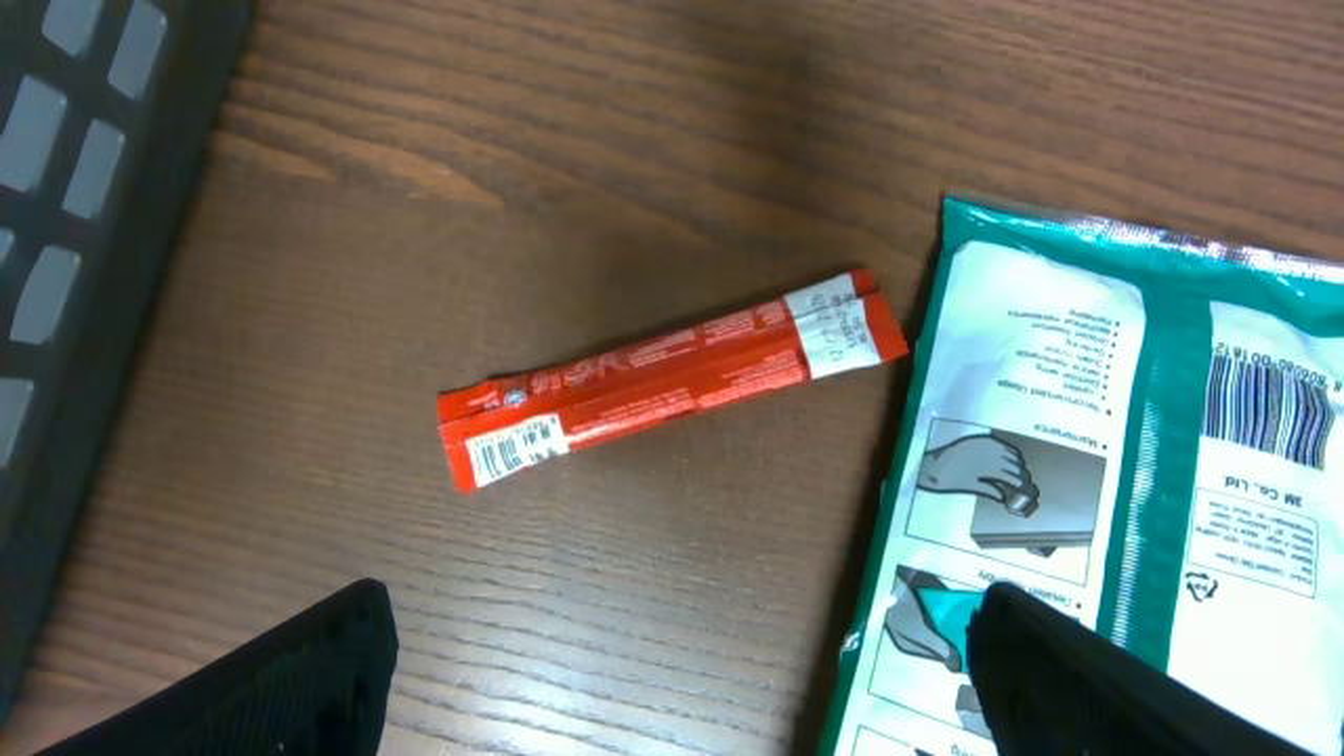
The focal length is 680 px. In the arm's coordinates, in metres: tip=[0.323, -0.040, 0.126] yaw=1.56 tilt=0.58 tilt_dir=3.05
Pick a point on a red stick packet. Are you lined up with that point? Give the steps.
Red stick packet: at (534, 416)
Going straight down, the gripper lands at: (652, 526)
Error right in the picture ≈ -0.039 m
Error up in the picture ≈ 0.037 m
Picture right, in the arm's axes = (cos(yaw), sin(yaw)) = (cos(1.56), sin(1.56)) = (0.011, 1.000)
Picture up, in the arm's axes = (-sin(yaw), cos(yaw)) = (-1.000, 0.011)
Move = error right * picture right + error up * picture up = -0.039 * (0.011, 1.000) + 0.037 * (-1.000, 0.011) = (-0.037, -0.039) m
Goal = tip + move = (0.323, -0.040) + (-0.037, -0.039) = (0.286, -0.079) m
Distance to move = sqrt((-0.037)^2 + (-0.039)^2) = 0.054 m
Lined up (within 0.02 m)? 0.054 >= 0.02, so no
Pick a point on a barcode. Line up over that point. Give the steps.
Barcode: at (1267, 410)
Going straight down, the gripper lands at: (652, 526)
Error right in the picture ≈ 0.184 m
Error up in the picture ≈ 0.039 m
Picture right, in the arm's axes = (cos(yaw), sin(yaw)) = (cos(1.56), sin(1.56)) = (0.011, 1.000)
Picture up, in the arm's axes = (-sin(yaw), cos(yaw)) = (-1.000, 0.011)
Move = error right * picture right + error up * picture up = 0.184 * (0.011, 1.000) + 0.039 * (-1.000, 0.011) = (-0.037, 0.184) m
Goal = tip + move = (0.323, -0.040) + (-0.037, 0.184) = (0.286, 0.144) m
Distance to move = sqrt((-0.037)^2 + 0.184^2) = 0.188 m
Lined up to begin with (within 0.02 m)? 0.188 >= 0.02, so no
